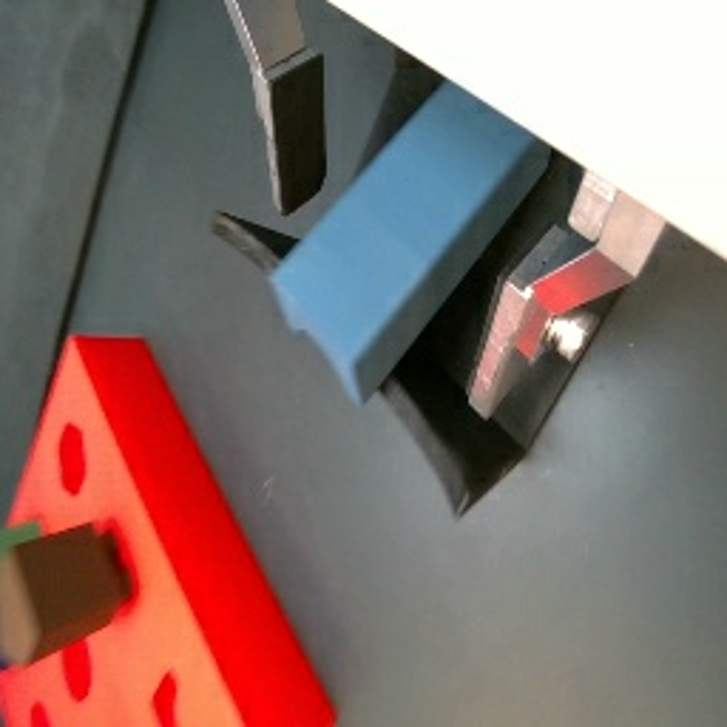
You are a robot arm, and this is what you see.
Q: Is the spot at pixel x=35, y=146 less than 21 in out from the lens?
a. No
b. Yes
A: b.
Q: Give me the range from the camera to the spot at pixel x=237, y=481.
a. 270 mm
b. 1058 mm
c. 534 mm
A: a.
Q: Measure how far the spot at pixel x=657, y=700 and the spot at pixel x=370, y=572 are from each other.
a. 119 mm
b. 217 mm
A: a.
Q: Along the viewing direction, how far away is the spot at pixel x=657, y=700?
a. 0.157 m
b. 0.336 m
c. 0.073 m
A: a.
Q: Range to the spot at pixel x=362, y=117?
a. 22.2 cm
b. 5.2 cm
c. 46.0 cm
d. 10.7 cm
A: a.
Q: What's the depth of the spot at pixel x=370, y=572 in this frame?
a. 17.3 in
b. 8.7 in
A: b.
